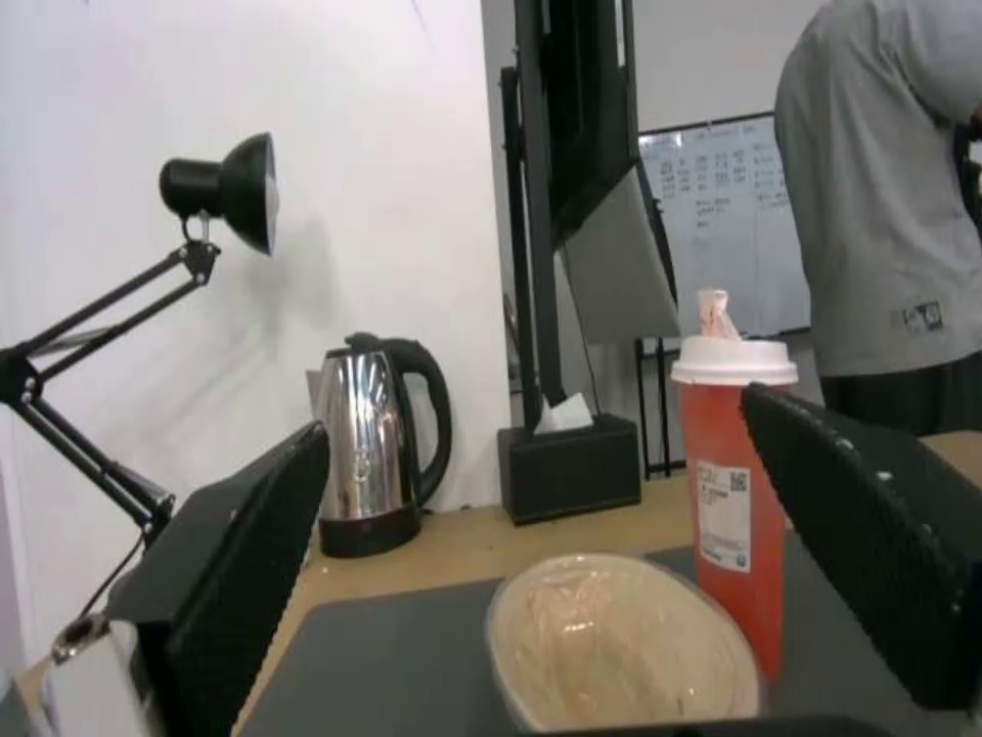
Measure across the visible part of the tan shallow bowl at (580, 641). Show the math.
Real size ≈ 15.3 cm
Edge pixels: (489, 648), (740, 631)
Size in pixels = √((740 - 489)² + (648 - 631)²) = 252 px
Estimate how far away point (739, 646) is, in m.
0.29
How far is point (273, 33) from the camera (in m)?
0.80
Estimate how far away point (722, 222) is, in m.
2.66
